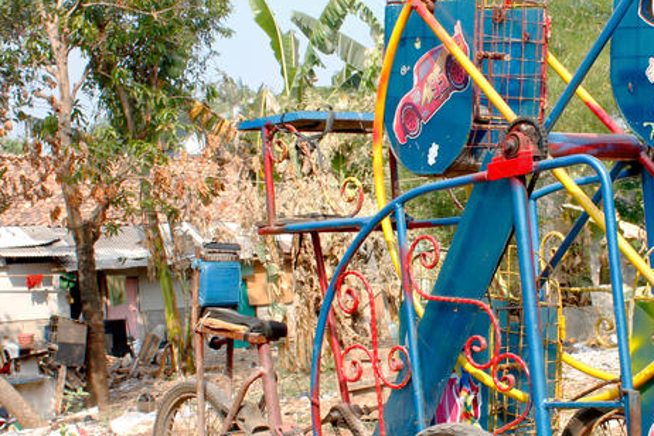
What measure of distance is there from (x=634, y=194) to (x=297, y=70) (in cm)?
690

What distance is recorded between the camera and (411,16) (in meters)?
4.95

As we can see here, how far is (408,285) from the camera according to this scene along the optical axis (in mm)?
4607

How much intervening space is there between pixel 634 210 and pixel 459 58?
15.8 m

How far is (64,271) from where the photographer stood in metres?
21.2

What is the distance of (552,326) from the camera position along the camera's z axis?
4.86 m

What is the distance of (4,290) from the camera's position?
20880mm

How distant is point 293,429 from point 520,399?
1.56 meters

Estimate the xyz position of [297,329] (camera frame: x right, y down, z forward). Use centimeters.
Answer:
(-39, 151, 1442)

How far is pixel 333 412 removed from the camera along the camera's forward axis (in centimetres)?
567

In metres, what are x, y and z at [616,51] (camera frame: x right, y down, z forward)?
(1.16, -0.67, 4.15)

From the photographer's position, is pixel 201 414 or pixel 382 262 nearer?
pixel 201 414

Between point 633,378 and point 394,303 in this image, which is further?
point 394,303

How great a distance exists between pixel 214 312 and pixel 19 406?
7.12 meters

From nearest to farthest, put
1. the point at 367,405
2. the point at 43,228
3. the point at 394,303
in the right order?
the point at 367,405, the point at 394,303, the point at 43,228

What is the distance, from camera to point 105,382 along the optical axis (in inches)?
575

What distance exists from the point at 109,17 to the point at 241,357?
7.87 meters

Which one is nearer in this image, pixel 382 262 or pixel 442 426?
pixel 442 426

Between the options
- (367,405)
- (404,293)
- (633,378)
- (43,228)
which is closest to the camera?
(633,378)

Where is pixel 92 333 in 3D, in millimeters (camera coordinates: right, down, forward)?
(-3092, 1542, 14432)

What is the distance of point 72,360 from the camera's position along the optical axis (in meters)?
14.6

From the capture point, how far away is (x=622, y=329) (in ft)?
12.3

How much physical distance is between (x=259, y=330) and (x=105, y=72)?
34.5ft
